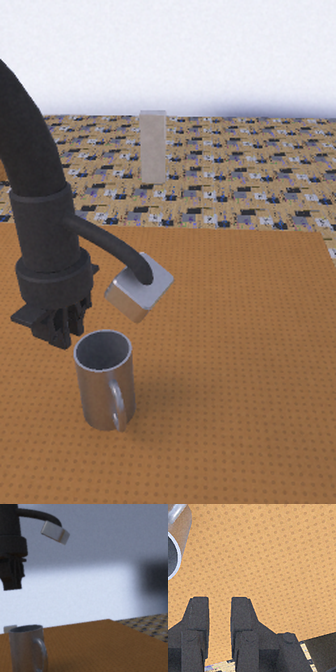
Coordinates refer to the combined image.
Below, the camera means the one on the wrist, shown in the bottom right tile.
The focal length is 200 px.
The z-distance from the camera to the surface at (268,516) is 0.278 metres.
From the camera's viewpoint, the closer of the surface at (297,532) and the surface at (281,620) is the surface at (297,532).
The distance between the lens and the surface at (280,601) is 0.383 metres.
The photo places the surface at (313,507) at a depth of 0.281 metres.
